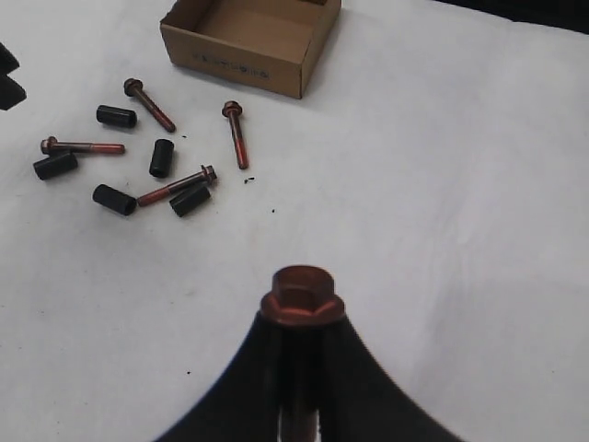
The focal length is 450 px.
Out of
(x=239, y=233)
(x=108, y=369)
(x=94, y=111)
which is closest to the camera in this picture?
(x=108, y=369)

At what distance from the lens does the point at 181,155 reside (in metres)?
0.433

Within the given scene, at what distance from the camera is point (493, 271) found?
1.260 ft

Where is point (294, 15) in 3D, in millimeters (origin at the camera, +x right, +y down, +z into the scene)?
(-4, -211, 513)

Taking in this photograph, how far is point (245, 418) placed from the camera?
6.6 centimetres

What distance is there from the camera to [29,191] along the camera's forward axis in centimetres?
41.4

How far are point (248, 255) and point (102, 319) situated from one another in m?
0.126

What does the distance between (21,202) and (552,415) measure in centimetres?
47.0

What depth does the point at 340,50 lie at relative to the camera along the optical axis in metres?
0.494

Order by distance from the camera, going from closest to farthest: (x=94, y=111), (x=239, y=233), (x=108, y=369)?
(x=108, y=369), (x=239, y=233), (x=94, y=111)

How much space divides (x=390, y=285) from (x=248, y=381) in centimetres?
31.6

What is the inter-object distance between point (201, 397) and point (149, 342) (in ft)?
0.195

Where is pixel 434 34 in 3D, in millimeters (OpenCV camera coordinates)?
(152, -185, 505)

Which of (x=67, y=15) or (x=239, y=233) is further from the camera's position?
(x=67, y=15)

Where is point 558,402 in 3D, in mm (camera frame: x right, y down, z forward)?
(194, 150, 338)

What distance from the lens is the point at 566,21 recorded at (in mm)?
540

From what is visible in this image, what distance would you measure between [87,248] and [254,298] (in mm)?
151

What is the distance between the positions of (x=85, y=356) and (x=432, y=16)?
0.488m

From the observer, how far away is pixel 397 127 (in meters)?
0.450

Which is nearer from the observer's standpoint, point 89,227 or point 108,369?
point 108,369

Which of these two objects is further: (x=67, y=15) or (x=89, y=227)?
(x=67, y=15)

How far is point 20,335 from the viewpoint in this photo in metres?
0.357

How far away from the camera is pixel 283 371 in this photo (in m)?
0.079
